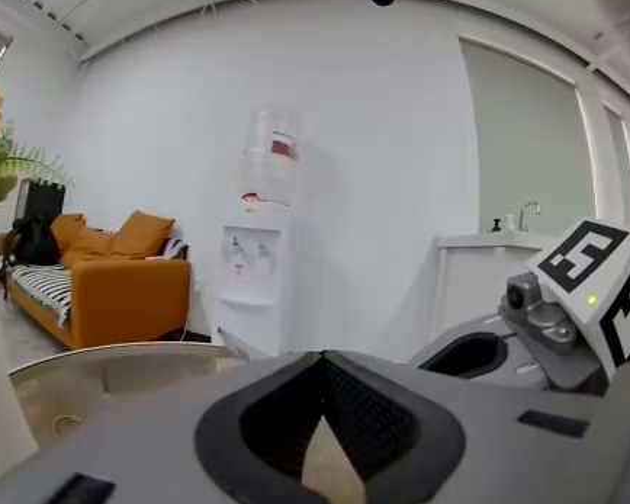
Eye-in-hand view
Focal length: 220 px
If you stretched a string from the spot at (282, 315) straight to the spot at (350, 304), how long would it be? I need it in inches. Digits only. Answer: 16.4
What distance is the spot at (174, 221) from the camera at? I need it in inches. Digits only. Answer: 48.6
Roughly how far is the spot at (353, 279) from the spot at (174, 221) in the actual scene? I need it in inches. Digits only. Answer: 44.6
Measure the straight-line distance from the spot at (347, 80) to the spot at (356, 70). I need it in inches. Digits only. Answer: 4.2
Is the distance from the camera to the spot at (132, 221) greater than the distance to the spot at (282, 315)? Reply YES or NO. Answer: YES.
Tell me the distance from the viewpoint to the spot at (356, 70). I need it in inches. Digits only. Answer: 44.4
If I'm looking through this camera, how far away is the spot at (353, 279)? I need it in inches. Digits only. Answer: 45.1
